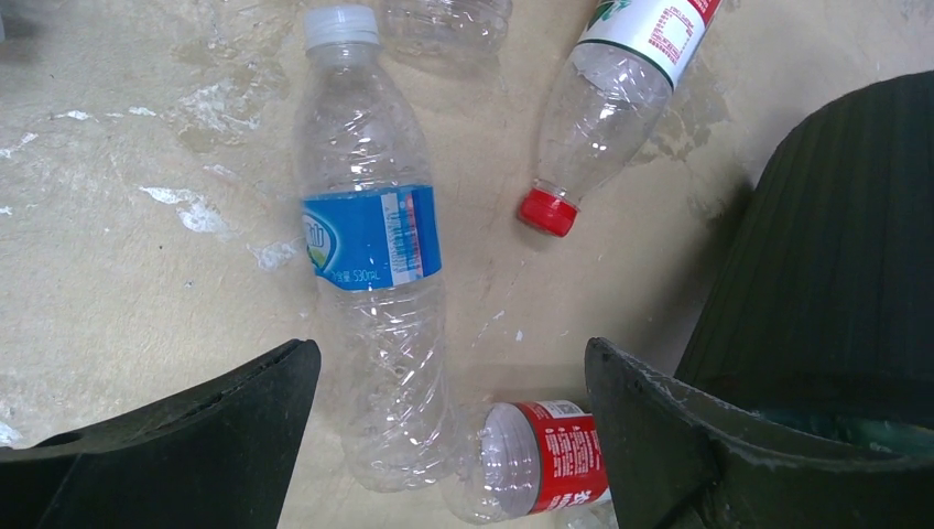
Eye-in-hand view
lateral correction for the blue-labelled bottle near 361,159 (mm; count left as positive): 38
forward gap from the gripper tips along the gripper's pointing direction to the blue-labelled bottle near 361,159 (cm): 8.0
